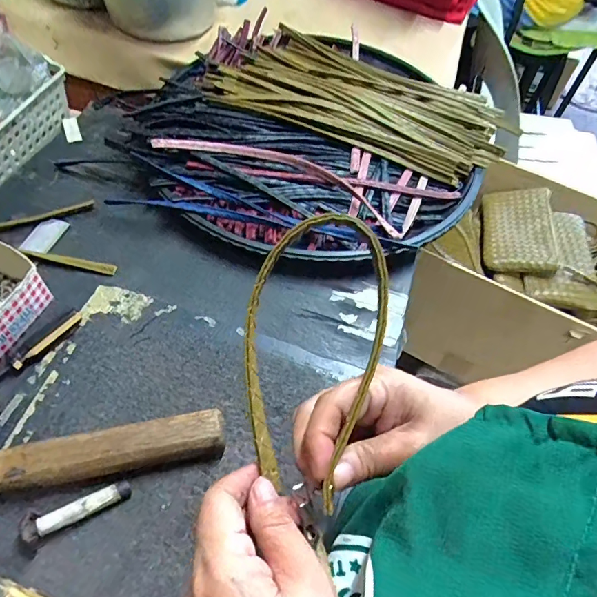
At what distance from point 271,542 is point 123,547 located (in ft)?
0.560

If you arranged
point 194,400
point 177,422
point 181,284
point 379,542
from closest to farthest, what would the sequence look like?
point 379,542 → point 177,422 → point 194,400 → point 181,284

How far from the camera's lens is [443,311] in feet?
2.303

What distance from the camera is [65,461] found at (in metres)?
0.314

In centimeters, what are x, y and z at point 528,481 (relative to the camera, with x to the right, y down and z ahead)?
(9.5, 7.6, 18.4)

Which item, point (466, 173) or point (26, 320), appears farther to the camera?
point (466, 173)

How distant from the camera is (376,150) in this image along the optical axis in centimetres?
56.4

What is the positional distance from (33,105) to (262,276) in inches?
19.85

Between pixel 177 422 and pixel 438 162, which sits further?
pixel 438 162

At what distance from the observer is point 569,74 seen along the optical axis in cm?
182.6

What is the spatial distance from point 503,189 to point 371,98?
1.225ft

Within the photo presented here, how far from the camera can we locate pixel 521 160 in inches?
50.49

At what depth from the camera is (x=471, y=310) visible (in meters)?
0.677

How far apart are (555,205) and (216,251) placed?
602mm

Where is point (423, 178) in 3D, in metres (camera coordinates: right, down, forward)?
(0.159, -0.152, 0.565)

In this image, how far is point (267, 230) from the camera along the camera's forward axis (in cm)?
50.2

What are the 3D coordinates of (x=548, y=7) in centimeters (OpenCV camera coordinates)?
(65.6, -76.3, 116.9)

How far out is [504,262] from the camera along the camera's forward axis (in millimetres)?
695

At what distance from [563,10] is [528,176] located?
2.257ft

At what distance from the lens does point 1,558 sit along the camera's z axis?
0.297 m

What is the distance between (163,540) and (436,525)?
210 millimetres

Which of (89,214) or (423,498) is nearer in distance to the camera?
(423,498)

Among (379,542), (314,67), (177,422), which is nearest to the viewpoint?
(379,542)
